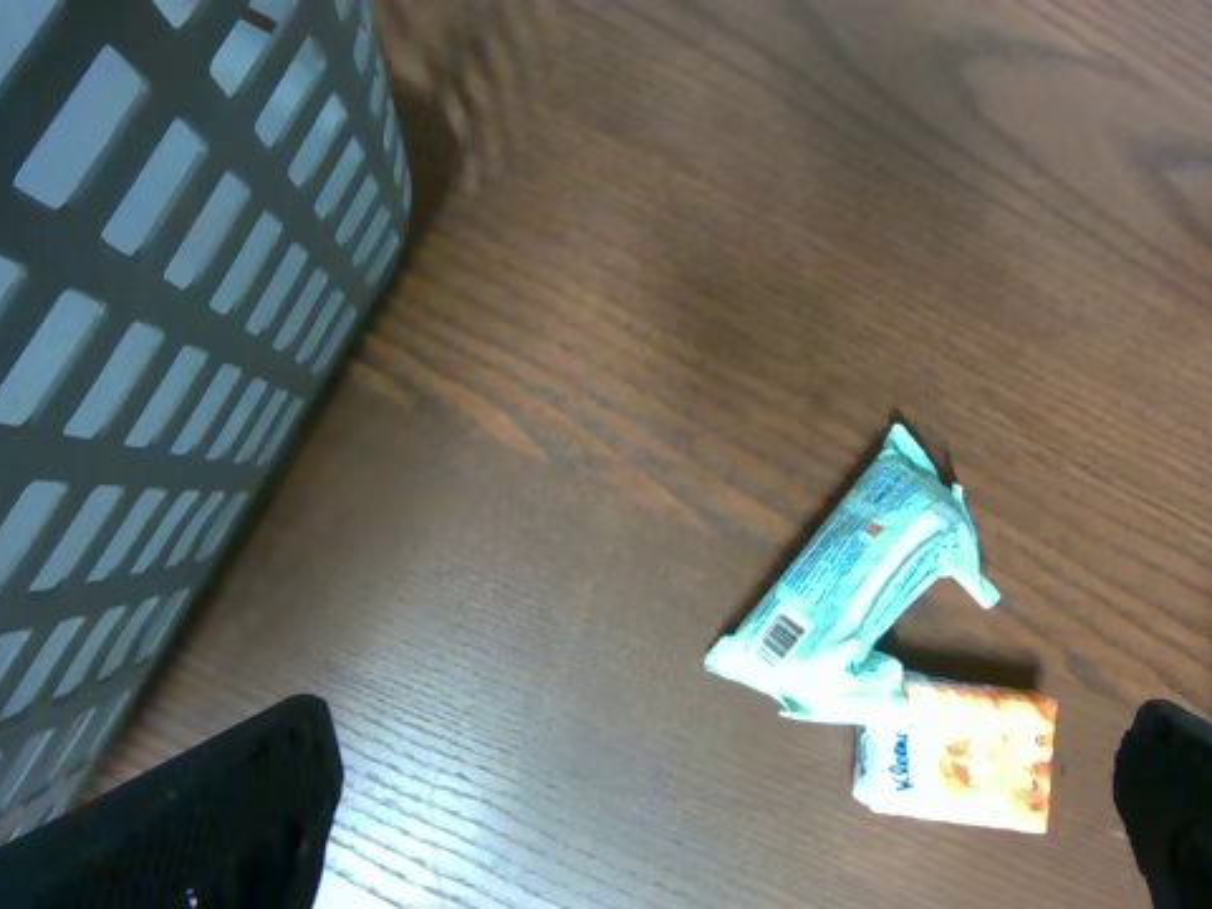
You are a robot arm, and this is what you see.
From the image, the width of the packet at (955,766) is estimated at 3 inches.
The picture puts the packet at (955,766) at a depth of 12 inches.
